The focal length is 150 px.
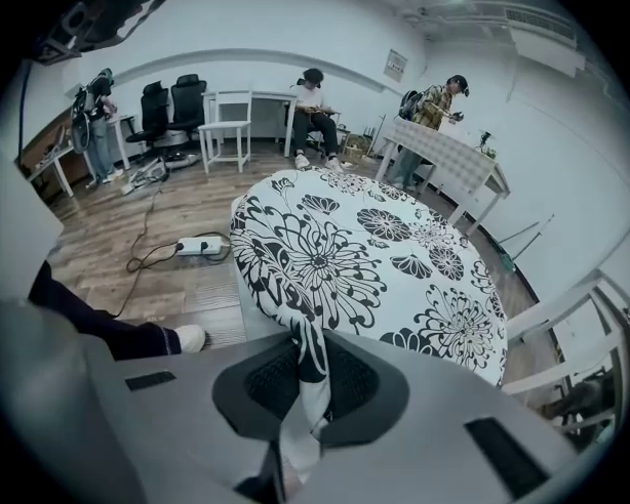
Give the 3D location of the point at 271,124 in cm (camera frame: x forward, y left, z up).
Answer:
(206.5, 72.7, 212.6)

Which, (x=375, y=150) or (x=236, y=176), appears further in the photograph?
(x=375, y=150)

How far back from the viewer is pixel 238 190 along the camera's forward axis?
1.07 metres

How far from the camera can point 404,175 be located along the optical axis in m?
1.70

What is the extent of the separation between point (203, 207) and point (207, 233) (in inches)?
10.93

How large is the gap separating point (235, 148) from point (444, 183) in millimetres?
3454

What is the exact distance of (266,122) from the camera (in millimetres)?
2013

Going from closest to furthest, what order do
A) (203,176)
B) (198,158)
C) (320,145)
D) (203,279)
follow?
(203,279) < (203,176) < (198,158) < (320,145)

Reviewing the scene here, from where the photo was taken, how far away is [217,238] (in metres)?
0.67

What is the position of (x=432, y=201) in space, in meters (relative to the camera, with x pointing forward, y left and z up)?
(1.846, -1.704, 0.737)

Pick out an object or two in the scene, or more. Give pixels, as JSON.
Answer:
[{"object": "cushion", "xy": [367, 253]}]

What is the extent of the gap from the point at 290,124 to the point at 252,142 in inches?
39.28

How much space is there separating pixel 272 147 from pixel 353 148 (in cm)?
145.7

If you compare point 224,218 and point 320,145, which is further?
point 320,145

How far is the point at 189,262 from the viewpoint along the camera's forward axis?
0.60m

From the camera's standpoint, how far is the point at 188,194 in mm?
943

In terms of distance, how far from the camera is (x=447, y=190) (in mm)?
2073

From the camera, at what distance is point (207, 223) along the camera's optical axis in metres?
0.78
